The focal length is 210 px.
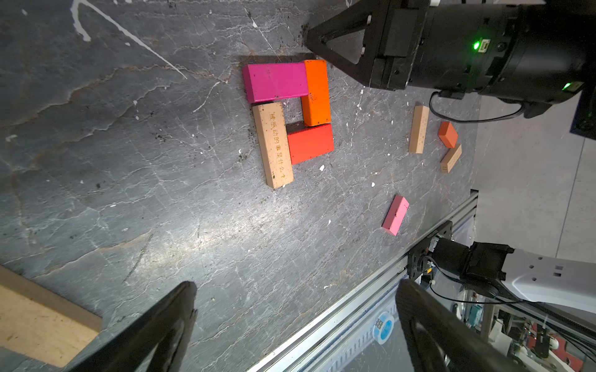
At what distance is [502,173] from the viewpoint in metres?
0.60

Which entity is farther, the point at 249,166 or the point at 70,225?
the point at 249,166

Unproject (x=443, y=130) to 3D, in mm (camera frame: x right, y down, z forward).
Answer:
(299, -91, 426)

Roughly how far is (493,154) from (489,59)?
25.17 inches

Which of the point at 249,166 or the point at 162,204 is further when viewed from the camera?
the point at 249,166

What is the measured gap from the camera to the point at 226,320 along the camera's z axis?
0.21 m

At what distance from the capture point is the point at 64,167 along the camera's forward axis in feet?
0.43

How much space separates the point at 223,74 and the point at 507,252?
0.52 meters

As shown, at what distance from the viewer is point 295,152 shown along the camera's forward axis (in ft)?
0.70

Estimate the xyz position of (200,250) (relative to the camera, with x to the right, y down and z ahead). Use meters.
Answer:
(-0.087, 0.061, 0.188)

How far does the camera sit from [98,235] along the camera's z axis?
145 mm

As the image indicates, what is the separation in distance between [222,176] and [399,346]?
545 millimetres

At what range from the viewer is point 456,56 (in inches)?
5.97

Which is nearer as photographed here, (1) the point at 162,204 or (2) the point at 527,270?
(1) the point at 162,204

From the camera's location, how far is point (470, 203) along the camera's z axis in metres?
0.63

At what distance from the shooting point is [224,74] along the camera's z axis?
0.18 metres

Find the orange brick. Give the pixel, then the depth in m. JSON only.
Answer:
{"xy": [316, 93], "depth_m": 0.217}

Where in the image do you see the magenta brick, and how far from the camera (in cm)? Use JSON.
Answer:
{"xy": [275, 82], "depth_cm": 18.9}

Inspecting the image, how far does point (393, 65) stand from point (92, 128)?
0.21 meters
